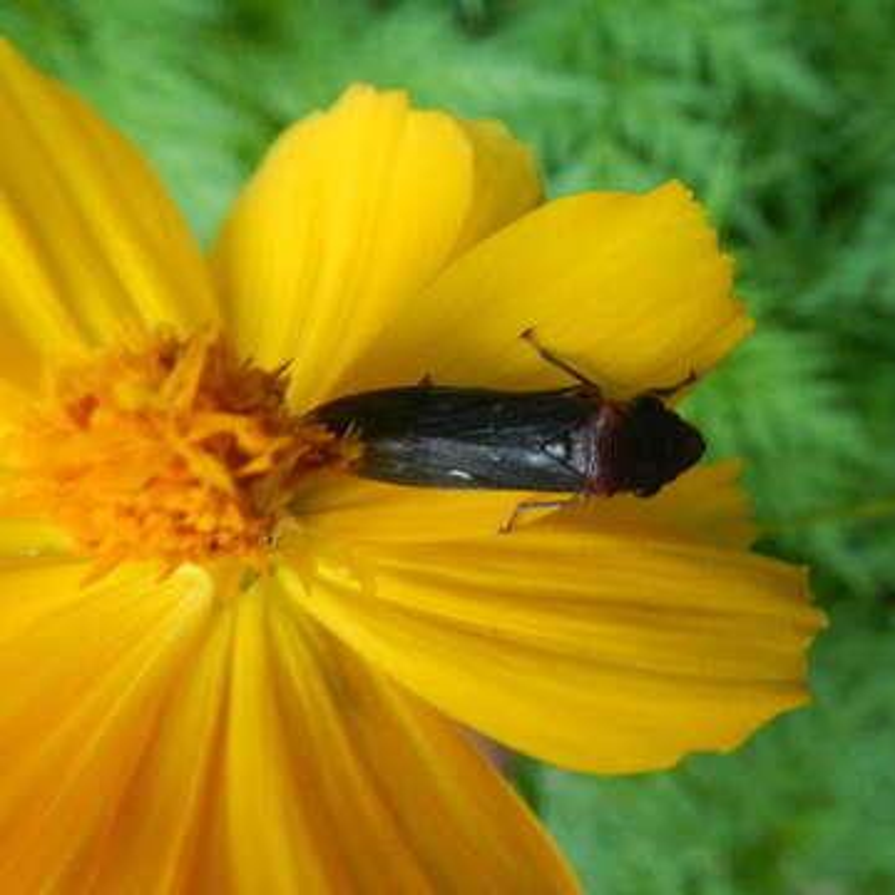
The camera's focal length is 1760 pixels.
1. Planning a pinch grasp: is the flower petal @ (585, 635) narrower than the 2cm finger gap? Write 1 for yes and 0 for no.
1
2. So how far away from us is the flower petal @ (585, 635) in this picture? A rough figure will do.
6cm.
